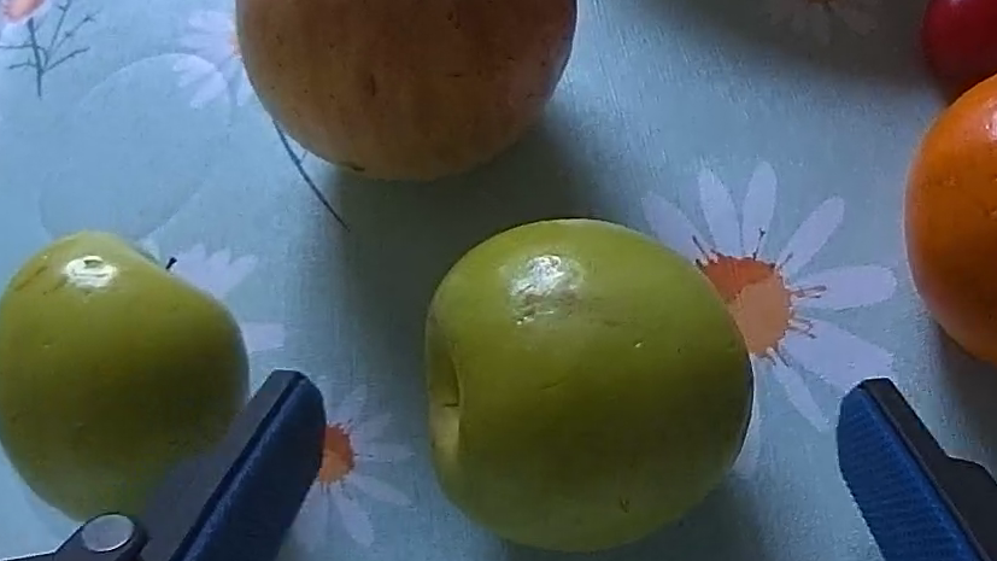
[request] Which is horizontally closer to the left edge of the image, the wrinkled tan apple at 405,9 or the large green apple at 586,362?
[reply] the wrinkled tan apple
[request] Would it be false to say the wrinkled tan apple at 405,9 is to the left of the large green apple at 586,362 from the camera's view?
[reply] no
